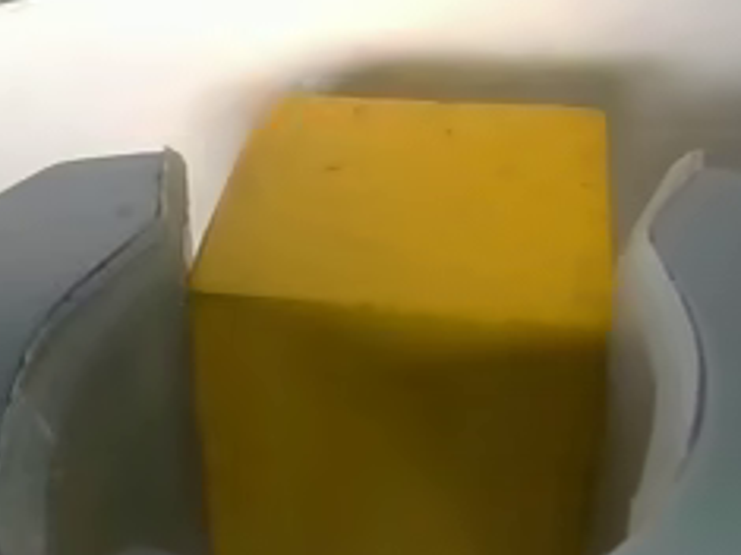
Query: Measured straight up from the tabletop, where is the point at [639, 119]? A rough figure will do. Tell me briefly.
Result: It's 0 mm up.
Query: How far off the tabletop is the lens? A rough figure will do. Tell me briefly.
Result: The camera is at 161 mm.
